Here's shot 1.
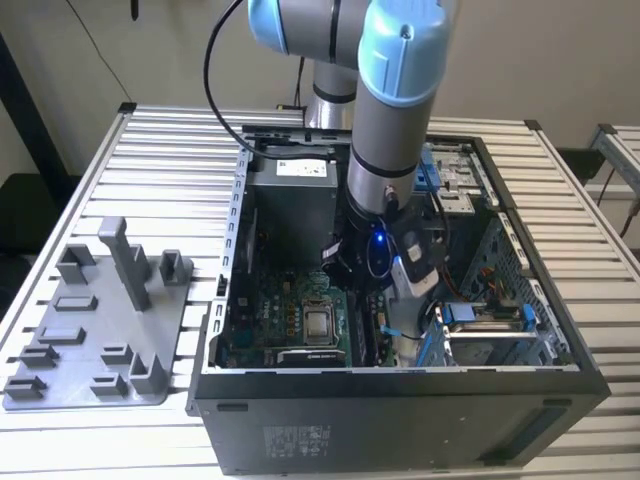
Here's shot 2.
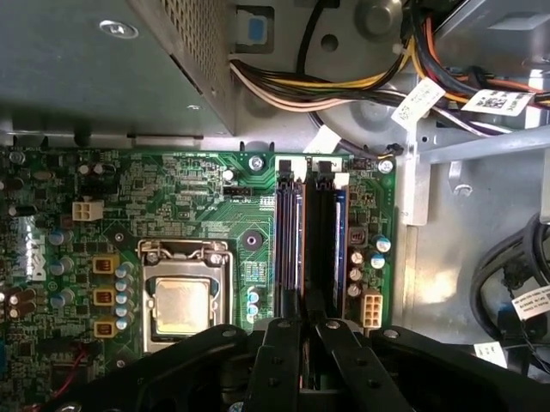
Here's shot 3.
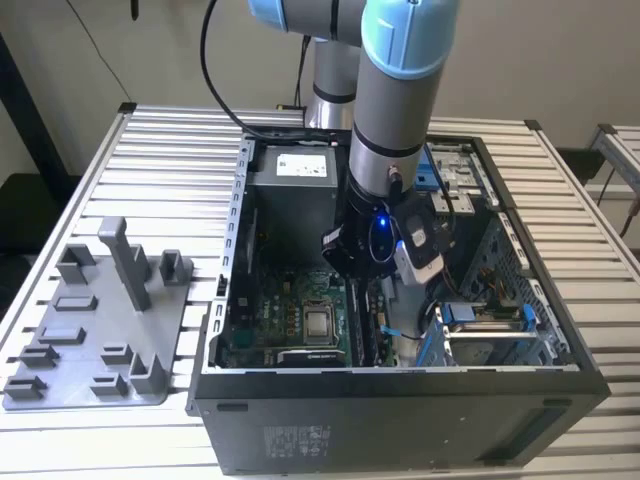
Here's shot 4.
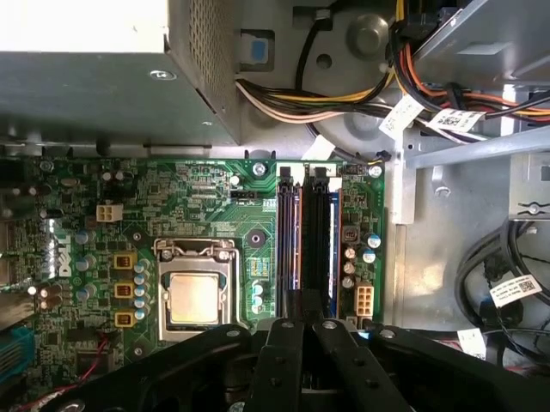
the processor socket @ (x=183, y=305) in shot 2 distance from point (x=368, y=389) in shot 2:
13.6 centimeters
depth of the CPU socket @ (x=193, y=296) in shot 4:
21.1 centimeters
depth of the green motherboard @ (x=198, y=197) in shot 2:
19.0 centimeters
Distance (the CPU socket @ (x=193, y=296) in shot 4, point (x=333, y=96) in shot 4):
15.5 centimeters
